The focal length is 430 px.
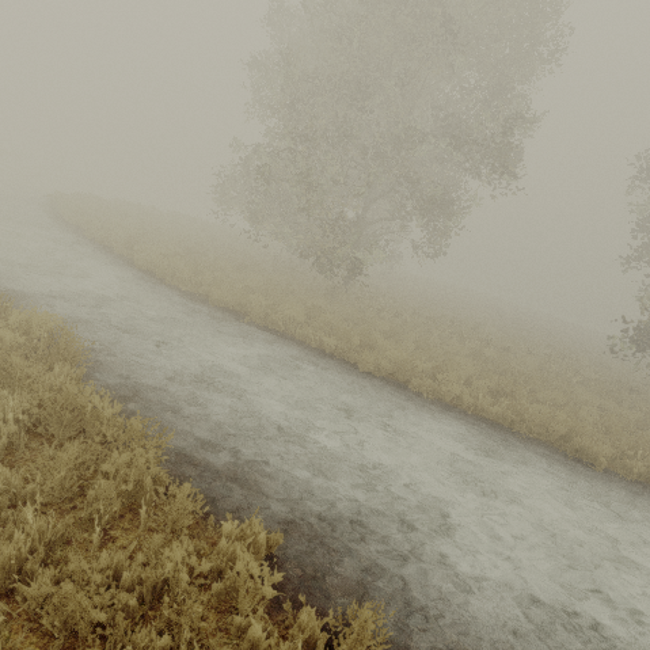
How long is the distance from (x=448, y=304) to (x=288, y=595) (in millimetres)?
26900

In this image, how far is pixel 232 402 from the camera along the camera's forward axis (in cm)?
763

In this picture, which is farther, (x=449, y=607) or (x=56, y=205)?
(x=56, y=205)

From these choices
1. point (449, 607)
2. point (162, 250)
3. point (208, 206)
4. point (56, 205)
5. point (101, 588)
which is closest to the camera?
point (101, 588)

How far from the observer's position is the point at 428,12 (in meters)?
17.0

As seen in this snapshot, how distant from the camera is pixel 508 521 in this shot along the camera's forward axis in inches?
262

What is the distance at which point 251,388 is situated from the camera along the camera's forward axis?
844cm

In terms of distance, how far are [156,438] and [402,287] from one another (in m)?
28.9

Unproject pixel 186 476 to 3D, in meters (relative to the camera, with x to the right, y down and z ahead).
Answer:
(-1.72, 1.89, 5.21)

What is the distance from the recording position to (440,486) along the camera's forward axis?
23.2 ft

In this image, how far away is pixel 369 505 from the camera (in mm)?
5925

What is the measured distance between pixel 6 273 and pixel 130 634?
10516 mm

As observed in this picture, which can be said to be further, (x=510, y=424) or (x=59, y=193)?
(x=59, y=193)

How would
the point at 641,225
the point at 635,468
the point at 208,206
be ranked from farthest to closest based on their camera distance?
the point at 208,206 > the point at 641,225 > the point at 635,468

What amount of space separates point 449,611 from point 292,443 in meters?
3.22

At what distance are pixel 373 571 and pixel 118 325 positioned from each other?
7594mm

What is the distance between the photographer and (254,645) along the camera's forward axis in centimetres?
322

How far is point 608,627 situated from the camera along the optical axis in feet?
16.7

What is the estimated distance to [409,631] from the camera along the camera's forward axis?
4.05 metres

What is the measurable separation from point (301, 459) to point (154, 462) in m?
2.46

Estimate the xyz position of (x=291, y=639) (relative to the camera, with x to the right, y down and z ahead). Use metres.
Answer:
(-0.28, 2.57, 3.40)

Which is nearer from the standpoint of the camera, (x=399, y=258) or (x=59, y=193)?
(x=59, y=193)

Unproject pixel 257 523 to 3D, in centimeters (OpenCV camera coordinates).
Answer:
(-69, 200, 424)
